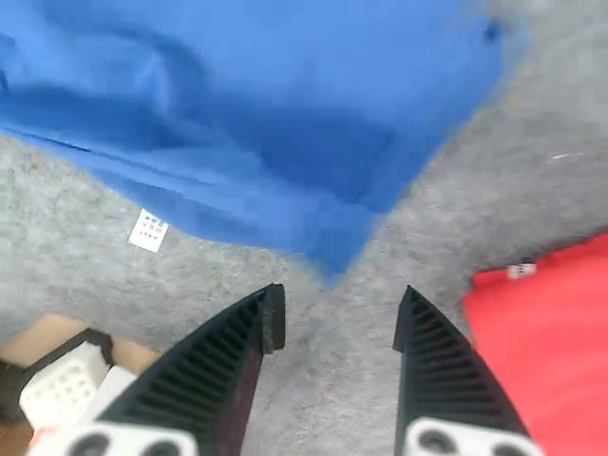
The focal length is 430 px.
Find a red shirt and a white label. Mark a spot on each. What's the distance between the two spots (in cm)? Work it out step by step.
Red shirt: pixel (541, 332), depth ≈ 20.3 cm
White label: pixel (146, 229), depth ≈ 21.5 cm
Gap in the image plane ≈ 19.8 cm
Depth gap = 21.5 − 20.3 = 1.2 cm
Straight-line distance = √(gap in the image plane² + depth gap²) = √(19.8² + 1.2²) = 19.8 cm
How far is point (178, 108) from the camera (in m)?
0.186
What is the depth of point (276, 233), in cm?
21.3
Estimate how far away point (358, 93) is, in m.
0.180
